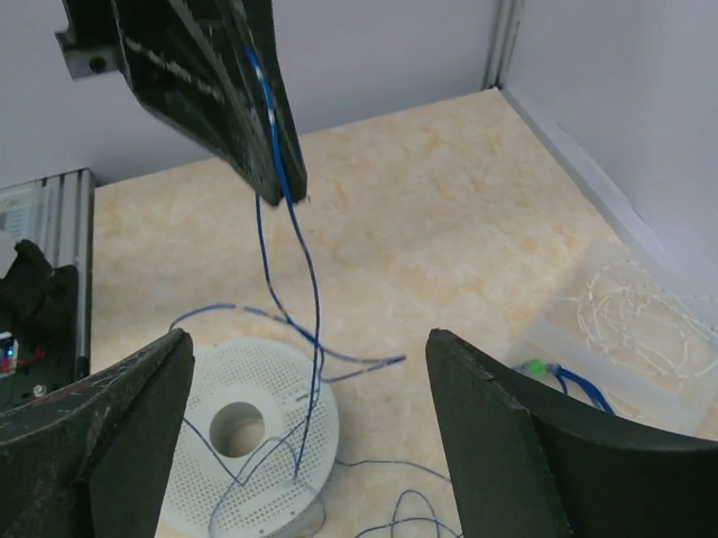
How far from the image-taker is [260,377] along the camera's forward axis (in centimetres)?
49.3

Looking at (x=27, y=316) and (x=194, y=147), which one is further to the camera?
(x=194, y=147)

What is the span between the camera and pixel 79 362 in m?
0.578

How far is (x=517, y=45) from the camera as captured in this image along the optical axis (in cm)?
83.2

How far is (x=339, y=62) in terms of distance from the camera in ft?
2.574

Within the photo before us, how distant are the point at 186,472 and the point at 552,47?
75.7 centimetres

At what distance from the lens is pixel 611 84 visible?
2.158ft

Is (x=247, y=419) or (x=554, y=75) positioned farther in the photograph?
(x=554, y=75)

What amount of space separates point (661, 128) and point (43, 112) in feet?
2.769

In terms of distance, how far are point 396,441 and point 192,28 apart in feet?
1.520

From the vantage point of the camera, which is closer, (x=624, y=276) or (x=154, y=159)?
(x=624, y=276)

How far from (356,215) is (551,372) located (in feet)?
1.077

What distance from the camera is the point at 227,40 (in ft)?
0.464

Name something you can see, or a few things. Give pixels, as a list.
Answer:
- cable (318, 304)

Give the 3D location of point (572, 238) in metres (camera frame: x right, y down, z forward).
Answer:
(0.284, -0.041, 0.667)

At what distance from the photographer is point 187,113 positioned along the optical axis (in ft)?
0.572

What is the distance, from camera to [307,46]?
746 mm

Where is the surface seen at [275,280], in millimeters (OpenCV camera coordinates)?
(-112, 16, 643)
